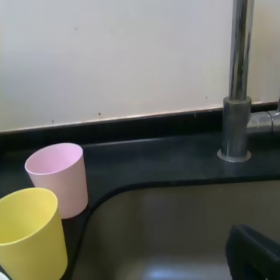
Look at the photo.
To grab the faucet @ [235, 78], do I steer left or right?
The answer is right.
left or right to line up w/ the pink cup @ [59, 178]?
Confirmed: left.
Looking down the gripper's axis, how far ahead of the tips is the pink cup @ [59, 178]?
Looks like 17.4 cm.
